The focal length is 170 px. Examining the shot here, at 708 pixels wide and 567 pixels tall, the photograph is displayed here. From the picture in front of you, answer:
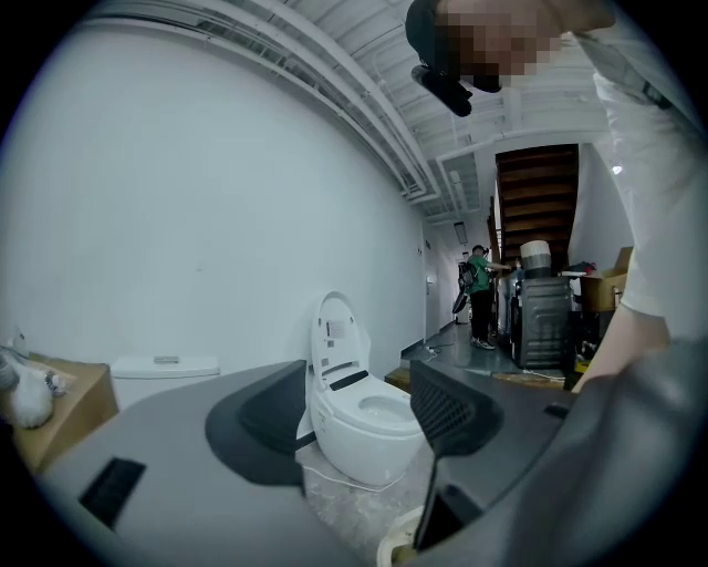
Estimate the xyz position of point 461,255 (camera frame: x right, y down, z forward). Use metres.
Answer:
(3.299, -0.852, 4.640)

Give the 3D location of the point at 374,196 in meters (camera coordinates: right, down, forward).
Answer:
(0.198, -0.889, 1.606)

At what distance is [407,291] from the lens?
2064mm

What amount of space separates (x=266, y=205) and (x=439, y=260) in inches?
152.80

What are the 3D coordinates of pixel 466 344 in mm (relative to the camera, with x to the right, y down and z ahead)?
(1685, 947, 2185)

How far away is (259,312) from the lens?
720mm

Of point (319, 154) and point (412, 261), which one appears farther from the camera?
point (412, 261)

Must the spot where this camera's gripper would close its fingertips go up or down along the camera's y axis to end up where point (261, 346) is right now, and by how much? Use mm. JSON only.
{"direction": "down", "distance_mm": 249}

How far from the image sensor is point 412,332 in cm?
212.7

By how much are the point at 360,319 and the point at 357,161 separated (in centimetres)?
148.5

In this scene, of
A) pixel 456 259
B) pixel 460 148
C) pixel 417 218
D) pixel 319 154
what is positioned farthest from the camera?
pixel 456 259

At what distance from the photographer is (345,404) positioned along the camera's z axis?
0.67 meters

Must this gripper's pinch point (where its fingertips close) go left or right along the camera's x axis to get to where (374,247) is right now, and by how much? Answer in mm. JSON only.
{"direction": "right", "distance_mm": 171}

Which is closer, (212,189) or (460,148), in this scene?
(212,189)

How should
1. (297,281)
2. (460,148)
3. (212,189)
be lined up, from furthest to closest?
(460,148), (297,281), (212,189)

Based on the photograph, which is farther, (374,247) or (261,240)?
(374,247)

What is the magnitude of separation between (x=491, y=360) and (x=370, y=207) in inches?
82.01

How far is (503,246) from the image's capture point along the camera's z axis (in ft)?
7.32

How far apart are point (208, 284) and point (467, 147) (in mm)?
2441

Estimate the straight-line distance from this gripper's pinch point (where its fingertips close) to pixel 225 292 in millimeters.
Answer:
750

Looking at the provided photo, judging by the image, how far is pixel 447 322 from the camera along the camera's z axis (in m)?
4.11

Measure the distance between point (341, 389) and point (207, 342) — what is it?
65.3cm

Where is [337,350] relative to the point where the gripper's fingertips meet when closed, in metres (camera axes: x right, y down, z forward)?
(-0.109, 0.343, 0.824)

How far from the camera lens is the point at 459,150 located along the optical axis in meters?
1.36

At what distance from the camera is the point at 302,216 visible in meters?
0.94

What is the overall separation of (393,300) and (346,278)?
743mm

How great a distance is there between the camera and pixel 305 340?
0.91 m
